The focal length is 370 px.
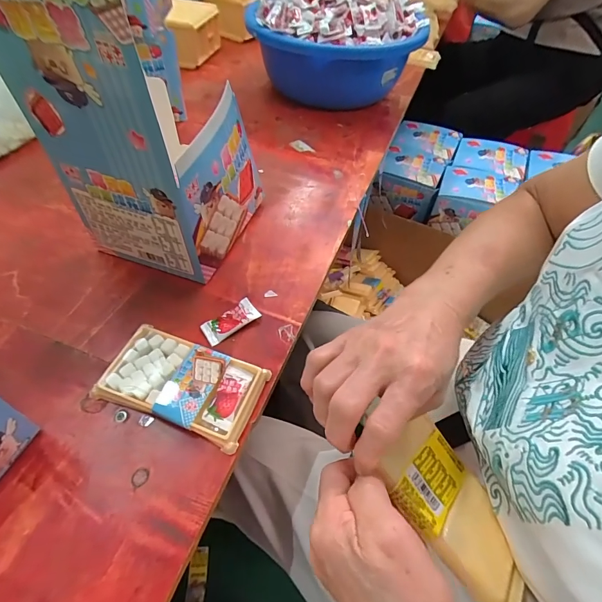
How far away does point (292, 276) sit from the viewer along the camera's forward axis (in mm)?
420

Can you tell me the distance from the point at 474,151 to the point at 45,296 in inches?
38.38

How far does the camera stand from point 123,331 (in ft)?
1.196

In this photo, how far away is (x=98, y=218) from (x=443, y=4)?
124.6 cm

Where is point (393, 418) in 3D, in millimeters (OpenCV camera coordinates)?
(53, 67, 210)

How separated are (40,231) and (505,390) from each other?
51.1 centimetres

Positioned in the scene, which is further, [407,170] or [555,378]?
[407,170]

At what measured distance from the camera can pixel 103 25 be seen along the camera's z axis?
21.7 cm

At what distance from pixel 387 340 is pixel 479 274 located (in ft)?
0.393

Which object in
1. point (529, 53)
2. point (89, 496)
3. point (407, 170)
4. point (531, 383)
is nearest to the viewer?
point (531, 383)

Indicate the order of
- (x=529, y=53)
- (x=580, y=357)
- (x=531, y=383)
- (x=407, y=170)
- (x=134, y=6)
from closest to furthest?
(x=580, y=357) → (x=531, y=383) → (x=134, y=6) → (x=407, y=170) → (x=529, y=53)

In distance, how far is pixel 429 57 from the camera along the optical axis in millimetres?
854

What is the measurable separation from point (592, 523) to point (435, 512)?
0.349 feet

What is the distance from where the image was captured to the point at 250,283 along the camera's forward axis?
0.414m

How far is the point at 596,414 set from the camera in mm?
179

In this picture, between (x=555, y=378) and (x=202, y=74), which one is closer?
(x=555, y=378)

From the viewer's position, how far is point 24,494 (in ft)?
0.895

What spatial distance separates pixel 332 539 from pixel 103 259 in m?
0.376

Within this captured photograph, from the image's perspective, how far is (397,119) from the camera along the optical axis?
2.252 ft

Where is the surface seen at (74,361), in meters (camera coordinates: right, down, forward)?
(-0.211, 0.056, 0.343)

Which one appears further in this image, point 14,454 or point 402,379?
point 14,454

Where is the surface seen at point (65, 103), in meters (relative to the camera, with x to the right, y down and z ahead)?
(-0.179, -0.150, 0.279)

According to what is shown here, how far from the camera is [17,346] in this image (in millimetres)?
347
